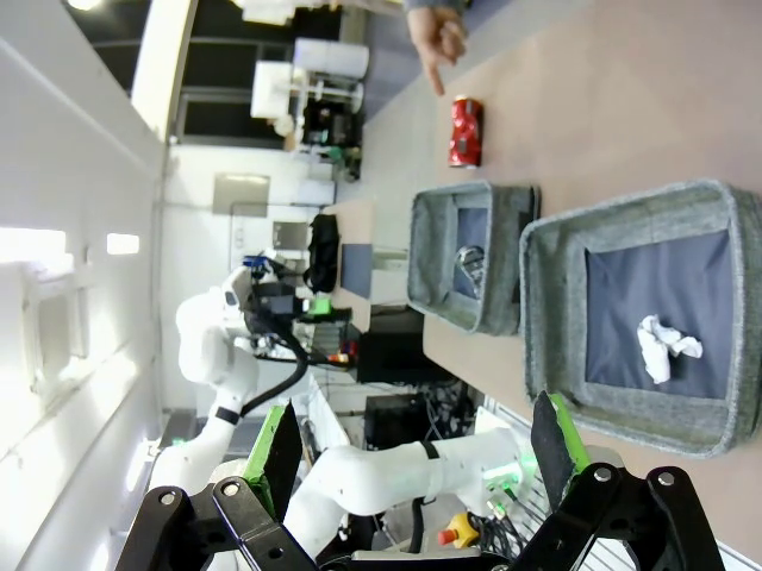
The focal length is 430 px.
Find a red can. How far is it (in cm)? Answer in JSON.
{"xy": [467, 110], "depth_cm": 72.3}
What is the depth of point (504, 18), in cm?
206.0
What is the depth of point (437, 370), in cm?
202.0
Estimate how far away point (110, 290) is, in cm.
373.6
